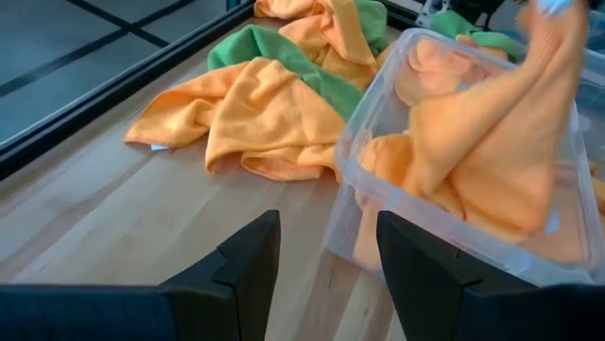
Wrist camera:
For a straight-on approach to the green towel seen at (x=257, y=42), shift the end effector 8 cm to the left and 8 cm up.
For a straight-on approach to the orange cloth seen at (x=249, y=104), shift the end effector 8 cm to the left and 0 cm up.
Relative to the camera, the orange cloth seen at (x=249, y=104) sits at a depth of 39 cm.
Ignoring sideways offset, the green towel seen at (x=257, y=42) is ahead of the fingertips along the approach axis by 38 cm.
